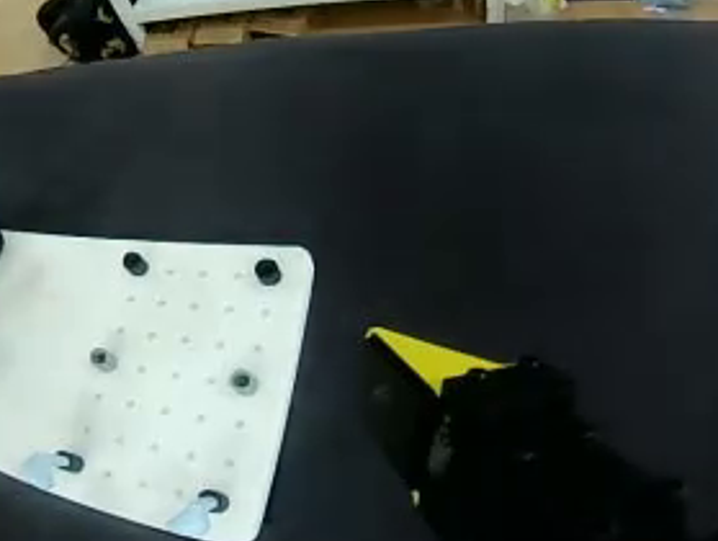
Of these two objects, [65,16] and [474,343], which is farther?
[65,16]

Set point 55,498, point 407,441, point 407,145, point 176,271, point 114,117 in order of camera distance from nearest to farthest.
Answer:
point 407,441
point 55,498
point 176,271
point 407,145
point 114,117

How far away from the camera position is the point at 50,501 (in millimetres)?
241

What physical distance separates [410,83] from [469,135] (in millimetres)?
59

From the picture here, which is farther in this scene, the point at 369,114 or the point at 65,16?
the point at 65,16

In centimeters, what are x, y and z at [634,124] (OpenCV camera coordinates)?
(18.4, -7.8, 31.3)

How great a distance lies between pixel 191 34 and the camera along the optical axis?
149.6 cm

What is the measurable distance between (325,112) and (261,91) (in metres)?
0.06

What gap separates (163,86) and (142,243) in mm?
147

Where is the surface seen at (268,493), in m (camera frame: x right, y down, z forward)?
(-0.035, 0.106, 0.242)

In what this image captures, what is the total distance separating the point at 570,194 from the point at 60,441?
31.0 cm

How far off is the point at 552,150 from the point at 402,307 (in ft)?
0.43

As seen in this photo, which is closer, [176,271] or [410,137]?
[176,271]

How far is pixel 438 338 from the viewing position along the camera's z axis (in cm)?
27.1

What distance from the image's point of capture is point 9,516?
23.5 cm

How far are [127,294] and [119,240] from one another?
41 millimetres

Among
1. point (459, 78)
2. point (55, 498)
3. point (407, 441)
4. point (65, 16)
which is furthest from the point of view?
point (65, 16)

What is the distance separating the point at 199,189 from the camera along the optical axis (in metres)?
0.33

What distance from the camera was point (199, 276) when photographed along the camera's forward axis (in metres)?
0.29

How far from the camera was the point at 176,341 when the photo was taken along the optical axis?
277 mm

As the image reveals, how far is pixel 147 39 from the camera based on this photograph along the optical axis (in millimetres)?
1523

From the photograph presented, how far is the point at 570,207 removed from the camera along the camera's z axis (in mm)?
295

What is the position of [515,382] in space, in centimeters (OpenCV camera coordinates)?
(2.6, 1.9, 8.6)
